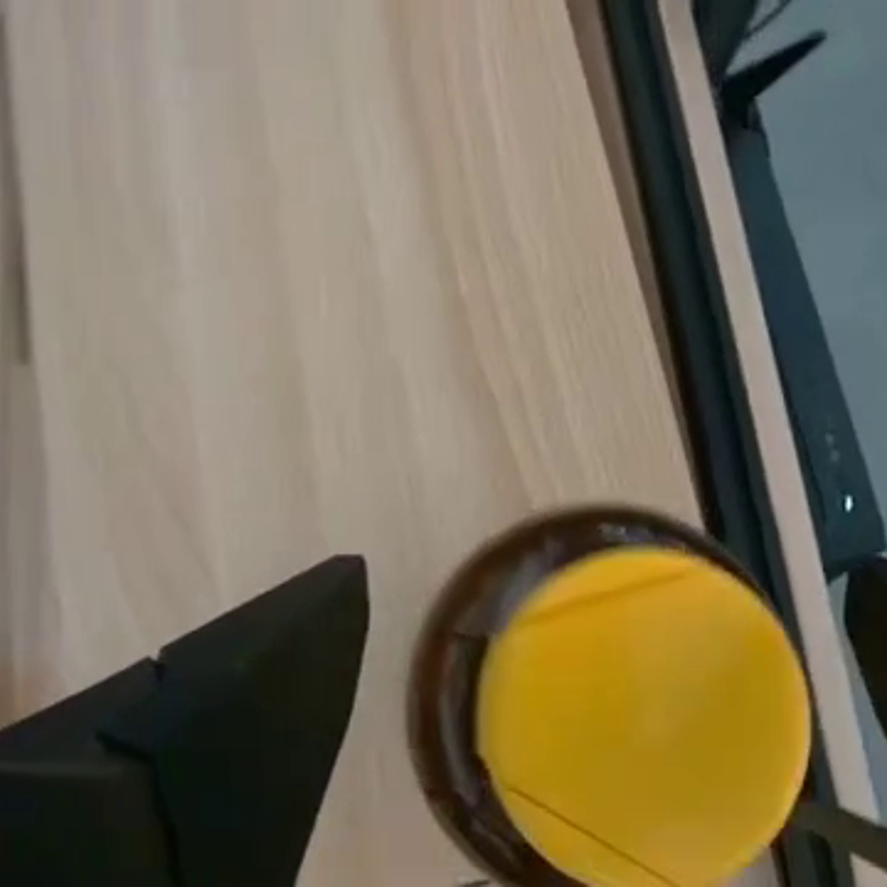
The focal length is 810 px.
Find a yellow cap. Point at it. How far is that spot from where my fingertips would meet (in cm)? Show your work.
Where the fingertips would meet: at (619, 586), depth ~ 10.9 cm
Yellow cap: at (641, 705), depth ~ 11.1 cm
Ahead = object depth - fingertip depth = 11.1 - 10.9 = 0.2 cm
Right of the fingertips ~ 0.3 cm
Down from the fingertips ~ 1.7 cm
Distance = sqrt(ahead**2 + right**2 + down**2) = sqrt(0.2**2 + 0.3**2 + 1.7**2) = 1.7 cm
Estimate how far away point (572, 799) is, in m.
0.109
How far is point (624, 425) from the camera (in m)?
0.266
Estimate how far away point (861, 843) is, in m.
0.191
